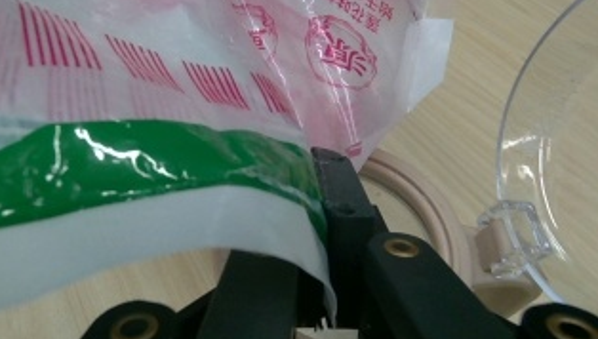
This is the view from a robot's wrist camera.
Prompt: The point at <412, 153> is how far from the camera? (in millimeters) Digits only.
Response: 270

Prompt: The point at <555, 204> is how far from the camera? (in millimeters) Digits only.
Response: 255

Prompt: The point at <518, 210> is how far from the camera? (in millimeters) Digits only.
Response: 122

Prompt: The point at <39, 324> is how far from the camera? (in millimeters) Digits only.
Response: 194

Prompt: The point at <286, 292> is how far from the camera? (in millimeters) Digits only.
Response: 63

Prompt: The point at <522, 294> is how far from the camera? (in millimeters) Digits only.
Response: 141

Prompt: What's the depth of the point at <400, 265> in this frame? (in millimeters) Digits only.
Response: 68

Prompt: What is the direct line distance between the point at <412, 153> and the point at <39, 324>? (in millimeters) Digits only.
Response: 229

